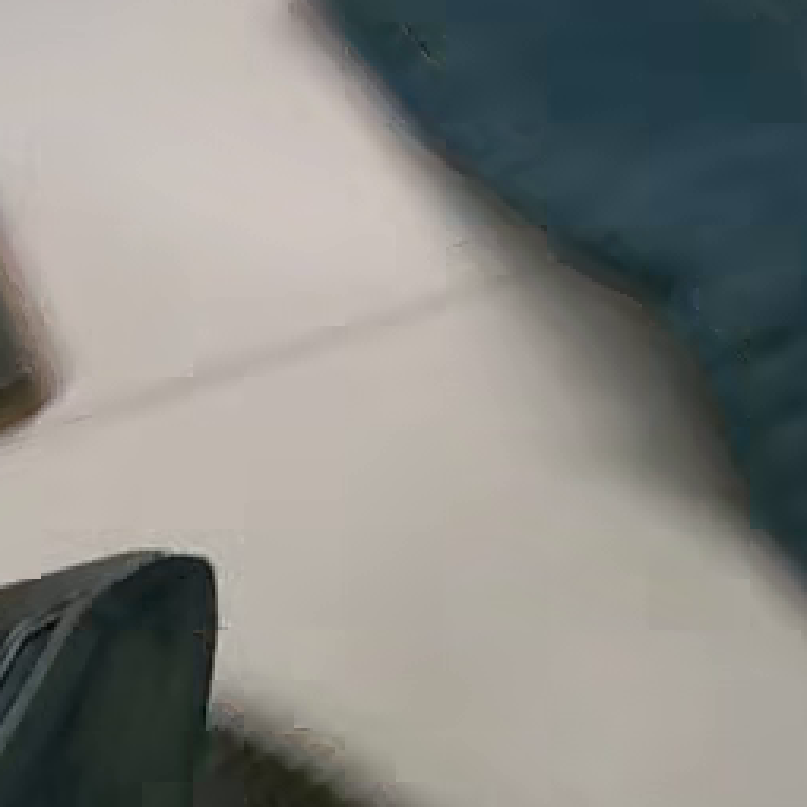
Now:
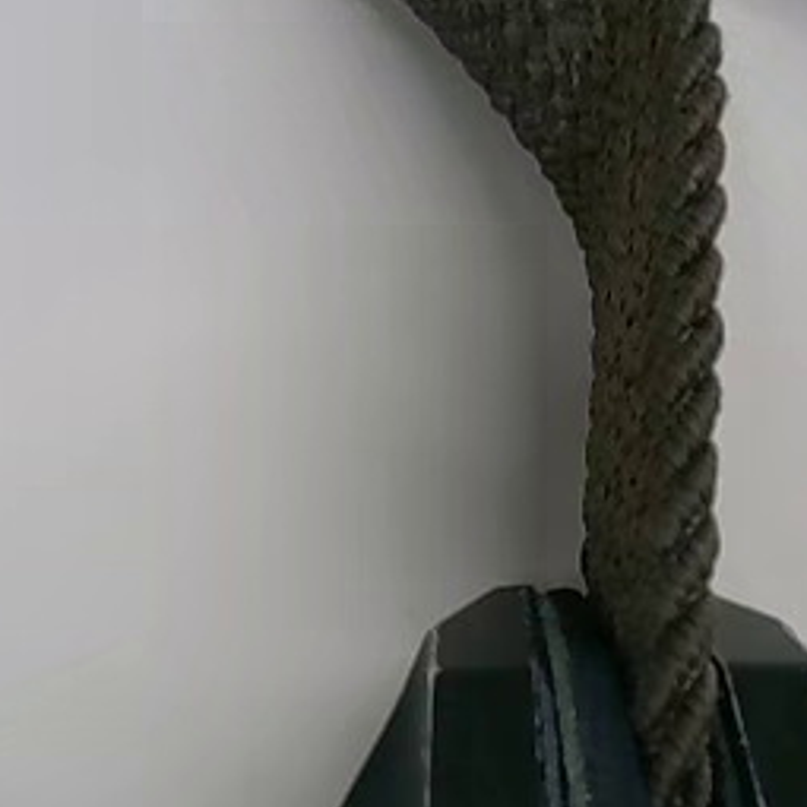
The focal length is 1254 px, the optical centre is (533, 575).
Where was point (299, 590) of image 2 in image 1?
[615, 630]
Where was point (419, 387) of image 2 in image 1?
[625, 526]
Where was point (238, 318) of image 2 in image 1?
[528, 524]
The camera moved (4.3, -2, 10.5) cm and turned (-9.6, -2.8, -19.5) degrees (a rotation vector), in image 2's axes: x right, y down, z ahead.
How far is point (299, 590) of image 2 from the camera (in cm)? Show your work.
Same point in image 1: (615, 630)
Lens distortion: small
With the camera's turn undone = (615, 630) rotated by (9.6, 2.8, 19.5) degrees = (689, 458)
Disparity in x = 689 − 299 = 390 px
Pixels from centre = 689 − 533 = 156 px
Depth = (focal length × move right − pixels from centre × move ahead) / disparity = (1254 × 4.3 − 156 × 10.5) / 390 = (5392.2 − 1638) / 390 = 3754.2 / 390 = 9.6 cm
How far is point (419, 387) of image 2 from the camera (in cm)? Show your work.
Same point in image 1: (625, 526)
Lens distortion: small
With the camera's turn undone = (625, 526) rotated by (9.6, 2.8, 19.5) degrees = (736, 361)
Disparity in x = 736 − 419 = 317 px
Pixels from centre = 736 − 533 = 203 px
Depth = (focal length × move right − pixels from centre × move ahead) / disparity = (1254 × 4.3 − 203 × 10.5) / 317 = (5392.2 − 2131.5) / 317 = 3260.7 / 317 = 10.3 cm
